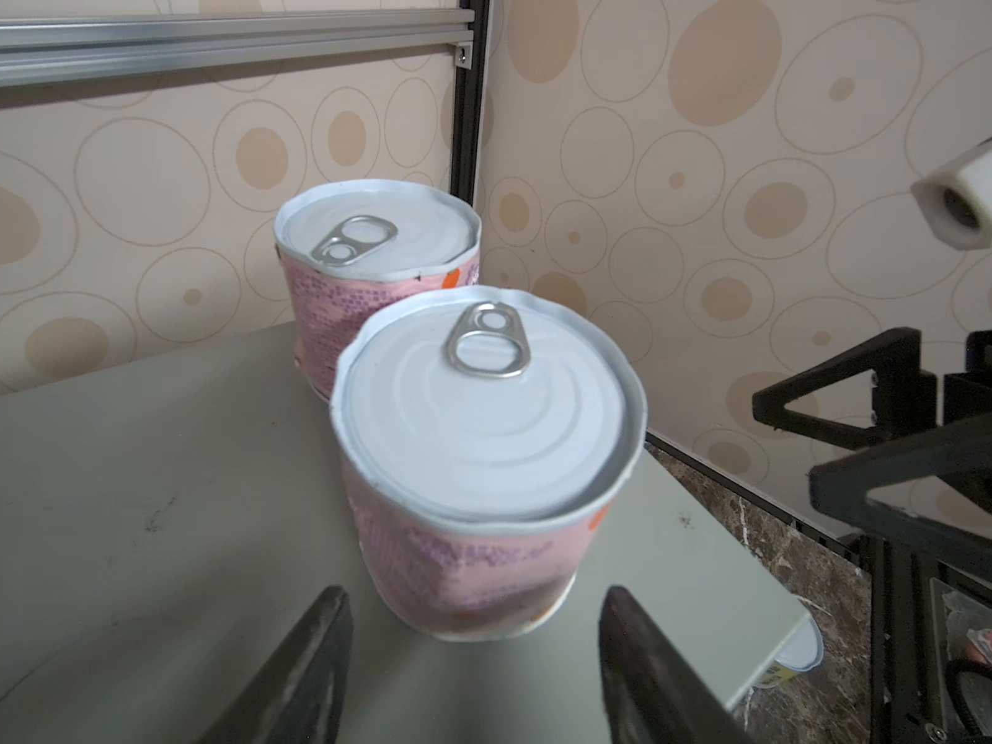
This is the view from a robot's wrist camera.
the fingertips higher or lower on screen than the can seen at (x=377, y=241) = lower
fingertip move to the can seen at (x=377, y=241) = 32 mm to the left, 60 mm up, 88 mm forward
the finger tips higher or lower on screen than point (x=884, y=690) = higher
